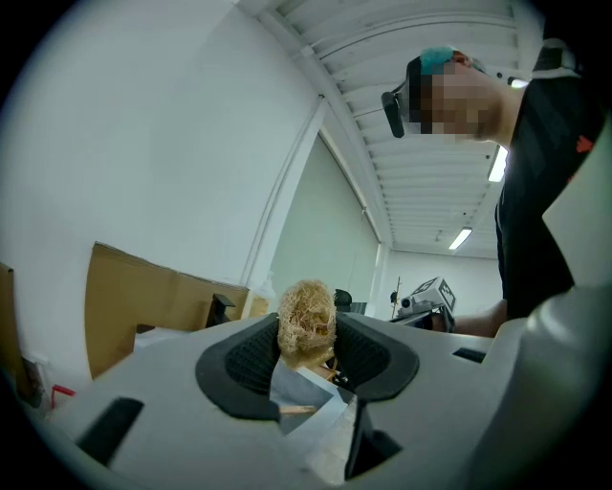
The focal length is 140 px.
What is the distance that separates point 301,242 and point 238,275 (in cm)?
72.0

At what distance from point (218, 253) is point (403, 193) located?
2.990 metres

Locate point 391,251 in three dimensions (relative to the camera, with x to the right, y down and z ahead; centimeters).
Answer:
(266.1, 25.9, 407.7)

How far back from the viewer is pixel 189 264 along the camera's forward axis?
18.11 inches

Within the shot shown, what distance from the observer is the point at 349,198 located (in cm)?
209.8

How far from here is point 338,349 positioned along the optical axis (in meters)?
0.083

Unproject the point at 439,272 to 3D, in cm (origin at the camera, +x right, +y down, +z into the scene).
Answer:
(369.3, 81.3, 310.3)

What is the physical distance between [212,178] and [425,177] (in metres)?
2.744

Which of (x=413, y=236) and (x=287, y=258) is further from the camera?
(x=413, y=236)

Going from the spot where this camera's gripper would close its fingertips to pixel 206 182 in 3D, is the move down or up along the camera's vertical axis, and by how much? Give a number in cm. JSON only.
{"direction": "up", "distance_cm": 29.9}

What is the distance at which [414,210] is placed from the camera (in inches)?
101.89

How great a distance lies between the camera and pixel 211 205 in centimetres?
52.1

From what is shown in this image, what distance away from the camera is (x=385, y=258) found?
375.8cm

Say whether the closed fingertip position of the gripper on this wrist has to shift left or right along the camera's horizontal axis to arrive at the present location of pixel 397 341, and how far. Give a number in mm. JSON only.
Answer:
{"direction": "right", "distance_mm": 34}

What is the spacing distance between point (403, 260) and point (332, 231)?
3.329 metres

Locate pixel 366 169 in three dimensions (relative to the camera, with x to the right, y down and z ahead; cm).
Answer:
(91.1, -108.8, 192.4)

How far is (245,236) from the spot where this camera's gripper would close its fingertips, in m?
0.617

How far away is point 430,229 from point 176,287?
14.260 feet

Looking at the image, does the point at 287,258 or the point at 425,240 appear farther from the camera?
the point at 425,240

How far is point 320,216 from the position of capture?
150.0 centimetres

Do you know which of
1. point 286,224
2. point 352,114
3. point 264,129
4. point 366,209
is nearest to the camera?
point 264,129

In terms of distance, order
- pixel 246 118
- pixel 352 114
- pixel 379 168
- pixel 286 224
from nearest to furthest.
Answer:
pixel 246 118 < pixel 286 224 < pixel 352 114 < pixel 379 168

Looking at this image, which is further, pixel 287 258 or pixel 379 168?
pixel 379 168

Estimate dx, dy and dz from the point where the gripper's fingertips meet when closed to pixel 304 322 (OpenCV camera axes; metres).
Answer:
(-0.009, -0.003, -0.025)

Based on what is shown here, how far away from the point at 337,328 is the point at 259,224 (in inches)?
27.05

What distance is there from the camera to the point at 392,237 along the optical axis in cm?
397.7

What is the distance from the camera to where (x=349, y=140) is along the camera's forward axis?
153.5 centimetres
